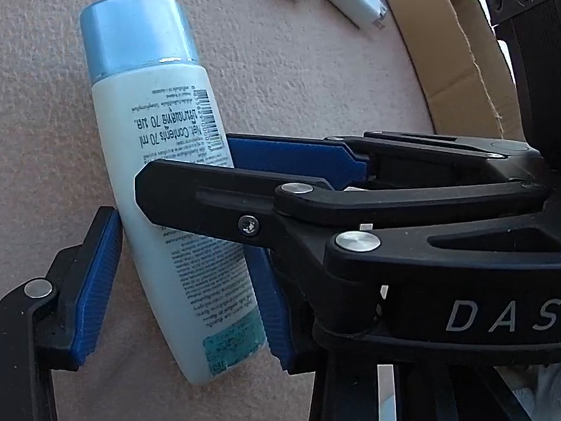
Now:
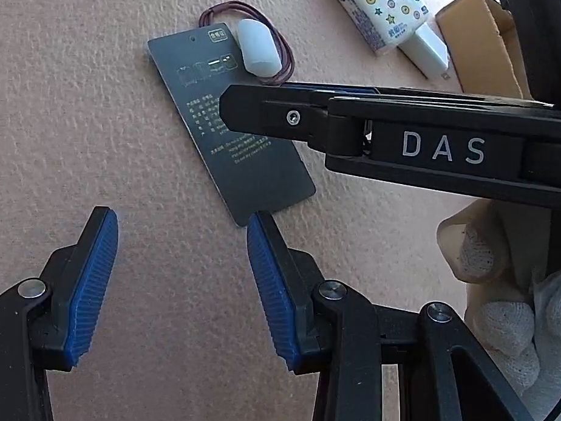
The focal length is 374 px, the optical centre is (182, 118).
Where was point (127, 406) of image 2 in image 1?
out of view
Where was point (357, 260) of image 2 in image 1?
hidden
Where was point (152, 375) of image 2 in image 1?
hidden
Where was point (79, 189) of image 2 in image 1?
out of view
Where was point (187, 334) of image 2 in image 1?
hidden
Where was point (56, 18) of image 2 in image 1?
out of view
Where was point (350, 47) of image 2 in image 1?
out of view
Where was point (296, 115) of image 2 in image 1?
moved
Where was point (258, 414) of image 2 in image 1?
[151, 371]
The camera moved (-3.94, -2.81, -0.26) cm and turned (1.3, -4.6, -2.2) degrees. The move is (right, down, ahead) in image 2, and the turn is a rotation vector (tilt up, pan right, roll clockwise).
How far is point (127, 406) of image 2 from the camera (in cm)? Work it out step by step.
In image 1: out of view, so can't triangulate
Estimated depth ≈ 10.9 cm
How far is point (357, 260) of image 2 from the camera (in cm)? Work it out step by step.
In image 1: hidden, so can't triangulate
Estimated depth ≈ 17.1 cm
